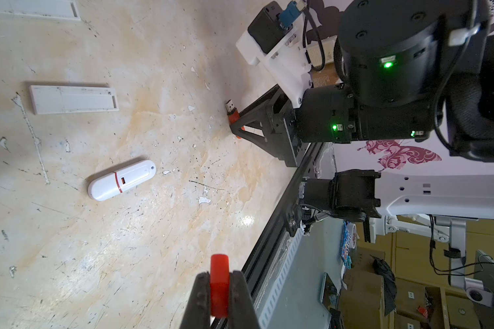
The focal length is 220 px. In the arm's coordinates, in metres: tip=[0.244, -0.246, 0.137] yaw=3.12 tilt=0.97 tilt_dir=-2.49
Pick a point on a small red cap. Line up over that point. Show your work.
Small red cap: at (220, 278)
Where the gripper would land: (98, 237)
Gap right in the picture ≈ -0.003 m
Gap up in the picture ≈ 0.006 m (measured parallel to the ground, though from here the point appears below the landing spot)
Picture right, in the arm's axes = (cos(yaw), sin(yaw)) = (cos(3.12), sin(3.12)) = (-1.000, 0.022)
Picture up, in the arm's axes = (-sin(yaw), cos(yaw)) = (-0.022, -1.000)
Move = gap right × picture right + gap up × picture up = -0.003 × (-1.000, 0.022) + 0.006 × (-0.022, -1.000) = (0.003, -0.006) m
New position = tip + move = (0.244, -0.246) + (0.003, -0.006) = (0.247, -0.252) m
Distance to move = √(0.003² + (-0.006)²) = 0.007 m
Lined up before the move (within 0.02 m)? 0.007 < 0.02, so yes
